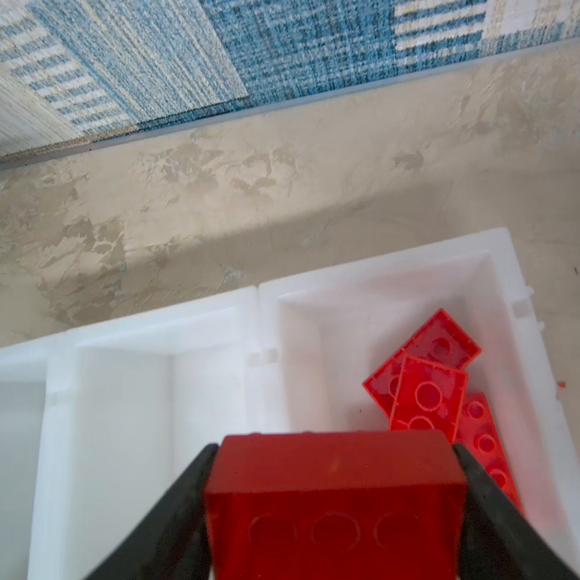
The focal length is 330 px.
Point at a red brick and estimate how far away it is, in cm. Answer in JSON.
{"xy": [334, 482], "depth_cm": 7.6}
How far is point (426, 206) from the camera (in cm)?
23.7
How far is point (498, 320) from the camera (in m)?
0.149
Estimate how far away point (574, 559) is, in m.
0.116
